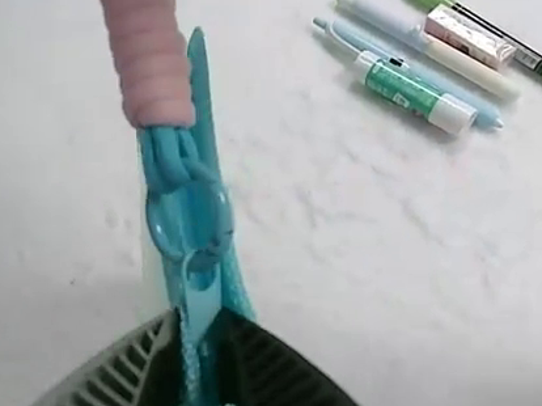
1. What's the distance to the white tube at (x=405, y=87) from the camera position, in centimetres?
roughly 32.7 centimetres
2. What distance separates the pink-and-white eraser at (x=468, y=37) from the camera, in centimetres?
roughly 33.8 centimetres
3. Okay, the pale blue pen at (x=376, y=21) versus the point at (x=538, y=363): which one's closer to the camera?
the point at (x=538, y=363)
